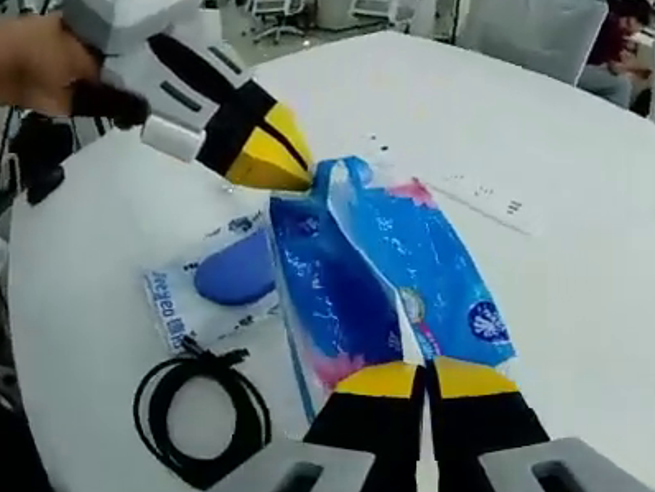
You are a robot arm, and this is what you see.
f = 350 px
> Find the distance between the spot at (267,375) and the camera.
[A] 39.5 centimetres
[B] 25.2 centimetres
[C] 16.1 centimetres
[B] 25.2 centimetres
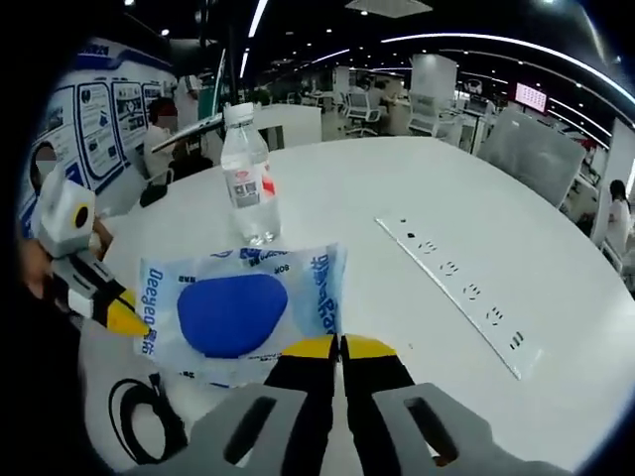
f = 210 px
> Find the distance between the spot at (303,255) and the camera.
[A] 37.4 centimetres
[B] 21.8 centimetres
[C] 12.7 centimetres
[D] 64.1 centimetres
[B] 21.8 centimetres
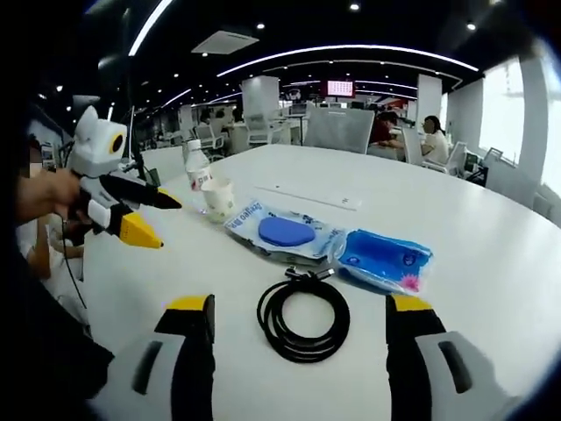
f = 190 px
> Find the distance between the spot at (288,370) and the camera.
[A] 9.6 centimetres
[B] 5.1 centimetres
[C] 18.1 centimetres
[A] 9.6 centimetres
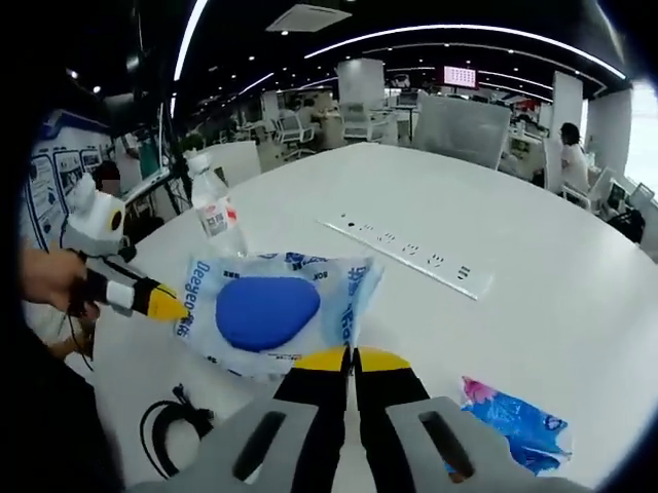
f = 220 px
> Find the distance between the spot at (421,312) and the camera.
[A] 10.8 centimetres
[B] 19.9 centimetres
[B] 19.9 centimetres
